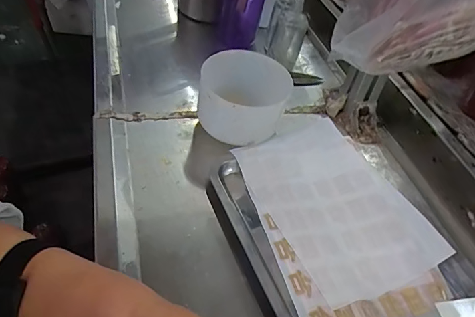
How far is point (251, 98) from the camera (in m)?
0.485
